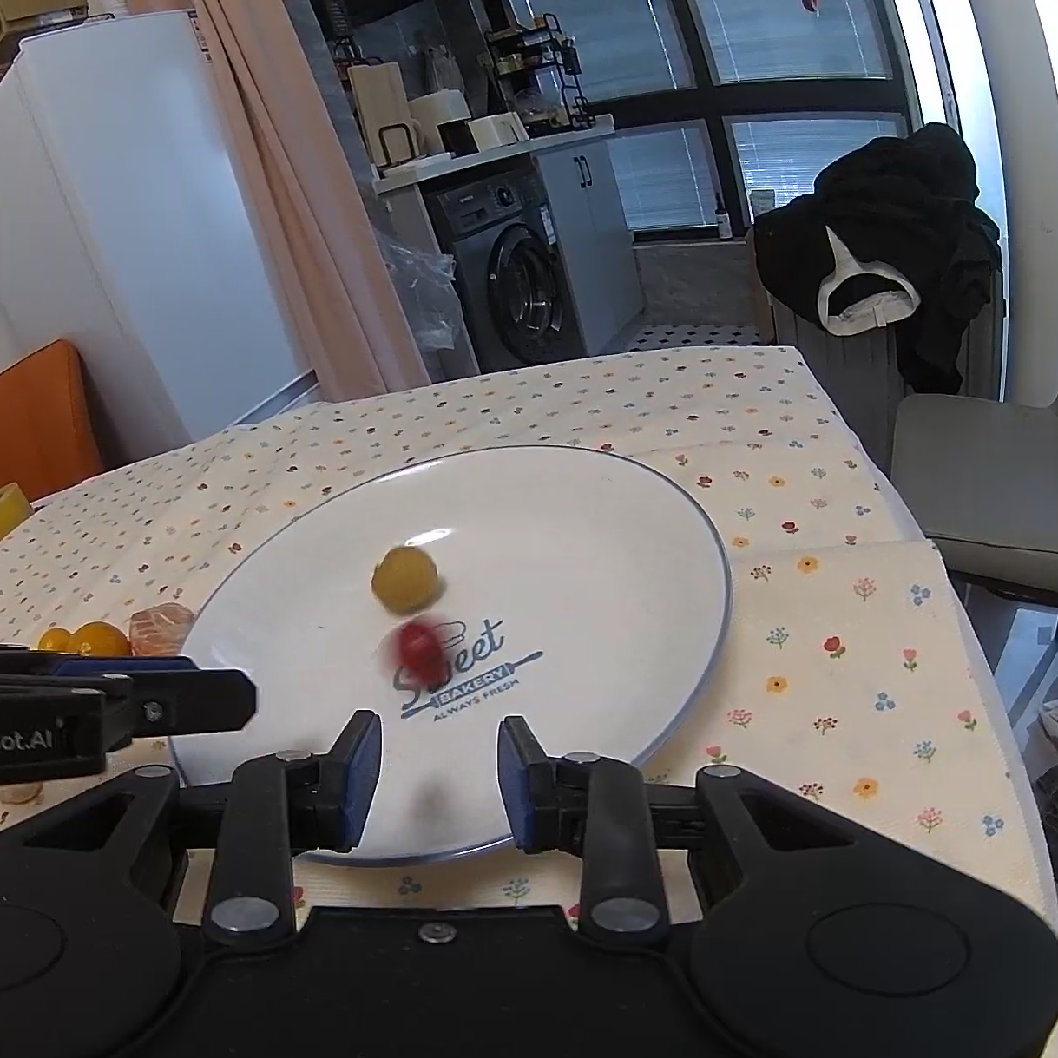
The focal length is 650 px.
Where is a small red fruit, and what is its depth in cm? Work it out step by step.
Pixel: (416, 647)
Opposite edges: (411, 619), (428, 690)
Size in pixels = sqrt((428 - 411)^2 + (690 - 619)^2) = 73 px
Actual size ≈ 2.7 cm
Depth = focal length * actual size / size in pixels = 650 * 2.7 / 73 = 24.0 cm
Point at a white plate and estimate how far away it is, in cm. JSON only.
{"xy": [601, 529], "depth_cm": 25.3}
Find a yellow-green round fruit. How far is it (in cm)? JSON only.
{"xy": [406, 576], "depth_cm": 26.4}
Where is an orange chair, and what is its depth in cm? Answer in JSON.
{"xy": [28, 417], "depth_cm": 108.1}
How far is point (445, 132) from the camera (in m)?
1.744
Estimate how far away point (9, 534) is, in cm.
54.1
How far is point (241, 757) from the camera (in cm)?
21.4
